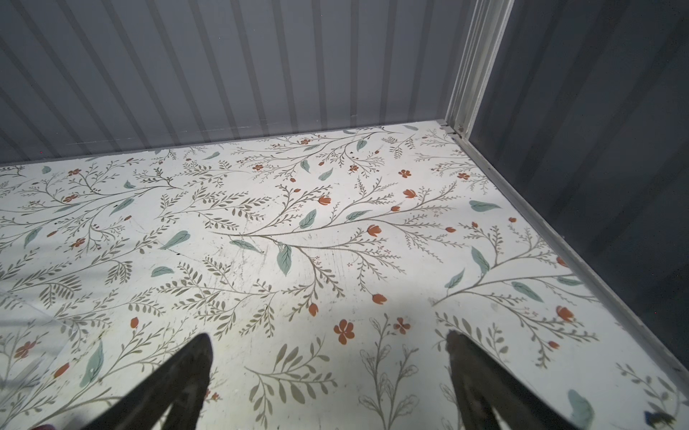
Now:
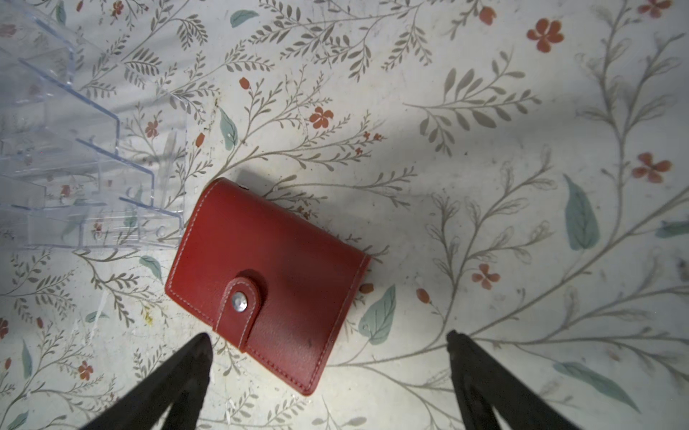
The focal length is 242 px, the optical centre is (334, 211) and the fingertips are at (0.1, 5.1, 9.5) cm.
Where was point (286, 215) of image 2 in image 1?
out of view
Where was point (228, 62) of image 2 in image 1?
[132, 302]
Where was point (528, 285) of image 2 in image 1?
out of view
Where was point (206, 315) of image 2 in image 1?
out of view
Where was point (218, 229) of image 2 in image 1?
out of view
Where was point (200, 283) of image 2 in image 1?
out of view
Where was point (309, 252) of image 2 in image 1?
out of view
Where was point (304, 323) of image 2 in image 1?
out of view
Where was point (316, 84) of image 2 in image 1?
[188, 335]
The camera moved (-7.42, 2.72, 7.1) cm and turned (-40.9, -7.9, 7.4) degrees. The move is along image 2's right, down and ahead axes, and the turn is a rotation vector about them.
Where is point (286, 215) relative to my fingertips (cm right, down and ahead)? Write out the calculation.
Same point in image 1: out of view, so can't triangulate
Depth by eye ≈ 13.5 cm
Right of the camera = (x − centre x) × depth ÷ focal length = (286 − 334) × 13.5 ÷ 242 = -2.7 cm
Down from the camera = (y − centre y) × depth ÷ focal length = (215 − 211) × 13.5 ÷ 242 = 0.2 cm
From the fingertips = (right, down, depth) − fingertips = (-2.7, 0.2, 13.5) − (0.1, 5.1, 9.5) = (-2.8, -4.9, 4.0) cm
Would closing now pinch that exact spot? no
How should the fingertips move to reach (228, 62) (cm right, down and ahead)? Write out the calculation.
Same point in image 1: (132, 302)
Lens distortion: small, but non-square pixels can throw off triangulation
Depth by eye ≈ 17.6 cm
Right of the camera ≈ -7.7 cm
Down from the camera ≈ -10.2 cm
From the fingertips = (right, down, depth) − fingertips = (-7.7, -10.2, 17.6) − (0.1, 5.1, 9.5) = (-7.8, -15.3, 8.1) cm
Would closing now pinch that exact spot? no
